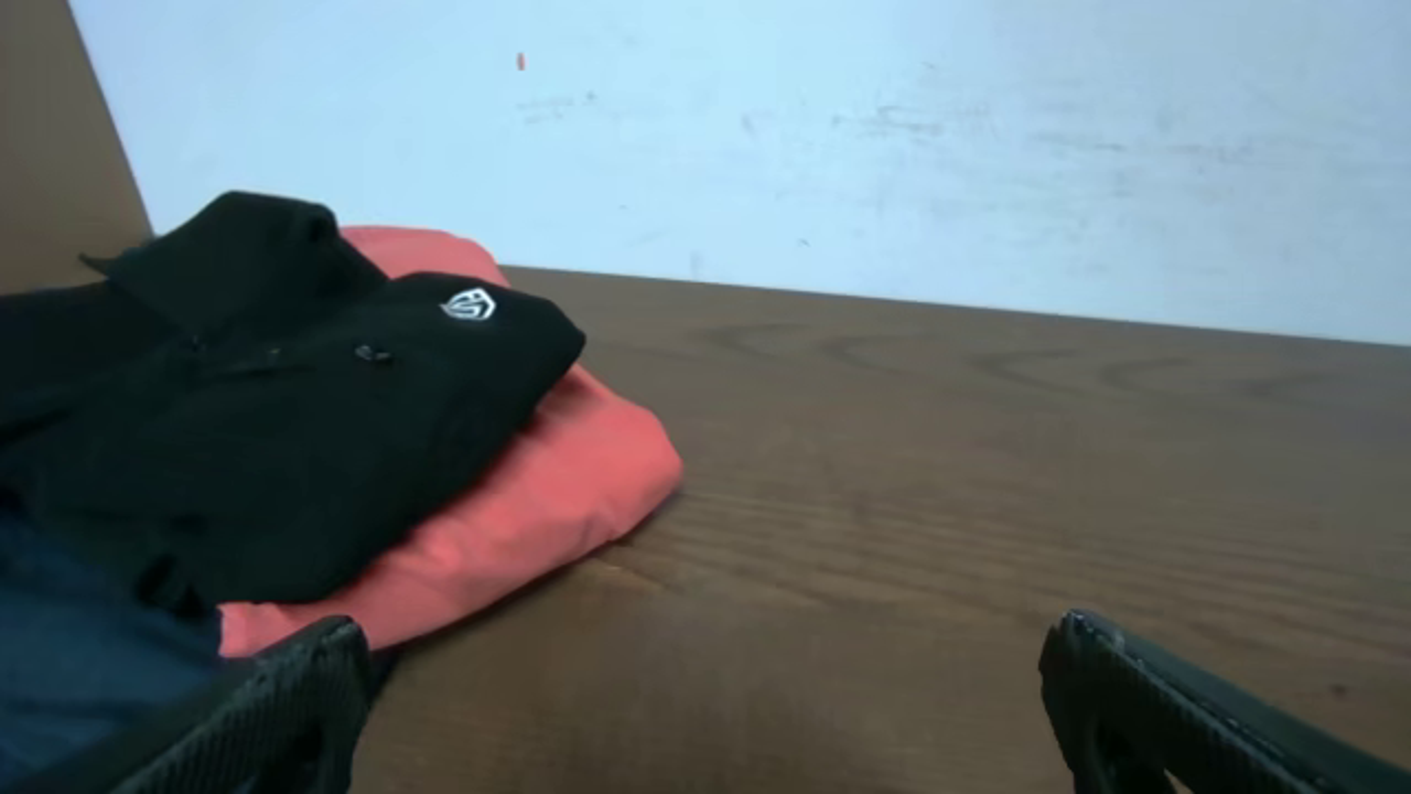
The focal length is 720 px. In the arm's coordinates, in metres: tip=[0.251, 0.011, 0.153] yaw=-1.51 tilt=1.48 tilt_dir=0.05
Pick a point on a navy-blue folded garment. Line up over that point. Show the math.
Navy-blue folded garment: at (65, 660)
Going straight down, the gripper lands: below the picture
Gap right in the picture ≈ -0.190 m
Gap up in the picture ≈ 0.082 m
Picture right, in the arm's axes = (cos(yaw), sin(yaw)) = (cos(-1.51), sin(-1.51)) = (0.061, -0.998)
Picture up, in the arm's axes = (-sin(yaw), cos(yaw)) = (0.998, 0.061)
Move = gap right * picture right + gap up * picture up = -0.190 * (0.061, -0.998) + 0.082 * (0.998, 0.061) = (0.070, 0.195) m
Goal = tip + move = (0.251, 0.011) + (0.070, 0.195) = (0.321, 0.206) m
Length of the move = sqrt(0.070^2 + 0.195^2) = 0.207 m
Lined up before the move (within 0.02 m)? 0.207 >= 0.02, so no
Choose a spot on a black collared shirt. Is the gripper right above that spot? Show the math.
Black collared shirt: at (263, 420)
Going straight down, the gripper lands: below the picture
Gap right in the picture ≈ -0.148 m
Gap up in the picture ≈ 0.139 m
Picture right, in the arm's axes = (cos(yaw), sin(yaw)) = (cos(-1.51), sin(-1.51)) = (0.061, -0.998)
Picture up, in the arm's axes = (-sin(yaw), cos(yaw)) = (0.998, 0.061)
Move = gap right * picture right + gap up * picture up = -0.148 * (0.061, -0.998) + 0.139 * (0.998, 0.061) = (0.130, 0.156) m
Goal = tip + move = (0.251, 0.011) + (0.130, 0.156) = (0.381, 0.167) m
Length of the move = sqrt(0.130^2 + 0.156^2) = 0.203 m
Lined up (within 0.02 m)? 0.203 >= 0.02, so no
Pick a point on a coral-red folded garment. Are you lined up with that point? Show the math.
Coral-red folded garment: at (561, 497)
Going straight down, the gripper lands: below the picture
Gap right in the picture ≈ -0.053 m
Gap up in the picture ≈ 0.176 m
Picture right, in the arm's axes = (cos(yaw), sin(yaw)) = (cos(-1.51), sin(-1.51)) = (0.061, -0.998)
Picture up, in the arm's axes = (-sin(yaw), cos(yaw)) = (0.998, 0.061)
Move = gap right * picture right + gap up * picture up = -0.053 * (0.061, -0.998) + 0.176 * (0.998, 0.061) = (0.172, 0.064) m
Goal = tip + move = (0.251, 0.011) + (0.172, 0.064) = (0.423, 0.075) m
Length of the move = sqrt(0.172^2 + 0.064^2) = 0.184 m
Lined up (within 0.02 m)? 0.184 >= 0.02, so no
